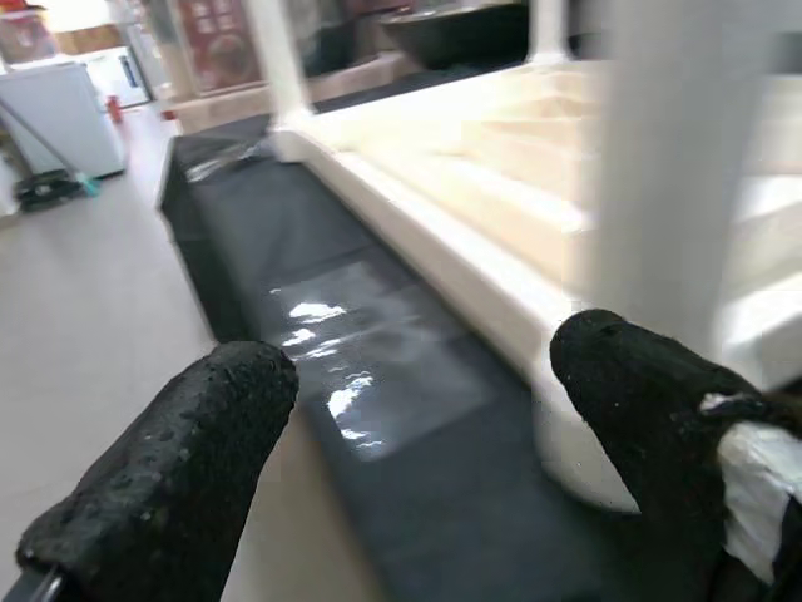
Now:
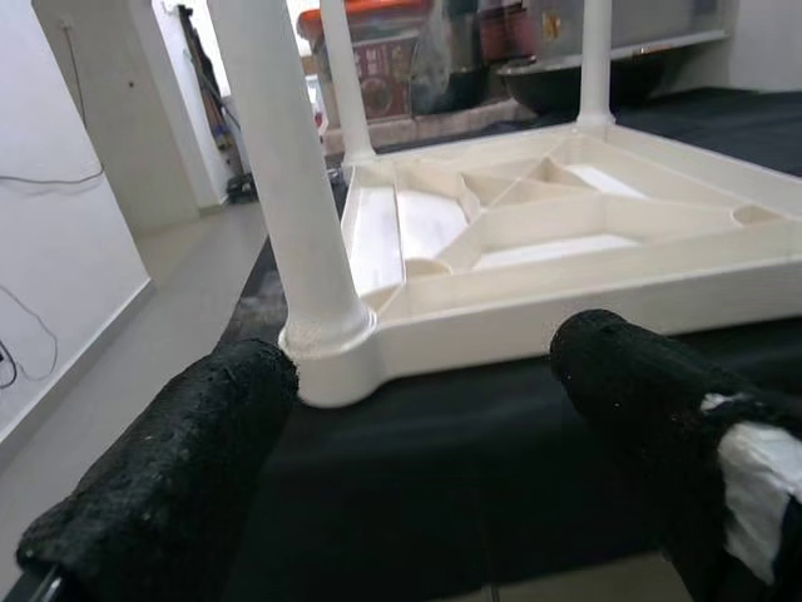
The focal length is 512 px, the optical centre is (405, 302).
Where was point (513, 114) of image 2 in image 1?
[391, 73]
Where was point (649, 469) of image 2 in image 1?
on the gripper
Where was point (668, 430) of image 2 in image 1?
on the gripper
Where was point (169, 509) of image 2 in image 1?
on the gripper
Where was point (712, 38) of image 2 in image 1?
out of view
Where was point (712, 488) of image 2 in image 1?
on the gripper
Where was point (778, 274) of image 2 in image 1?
out of view
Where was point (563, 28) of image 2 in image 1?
out of view
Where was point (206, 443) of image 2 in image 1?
on the gripper
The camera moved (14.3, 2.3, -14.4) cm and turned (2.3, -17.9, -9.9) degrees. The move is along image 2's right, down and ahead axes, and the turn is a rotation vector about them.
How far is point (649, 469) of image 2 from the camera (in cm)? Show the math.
Same point in image 1: it moves with the camera, so can't triangulate
Depth by eye: about 7.4 cm
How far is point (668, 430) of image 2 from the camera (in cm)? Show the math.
Same point in image 1: it moves with the camera, so can't triangulate
Depth by eye: about 6.9 cm
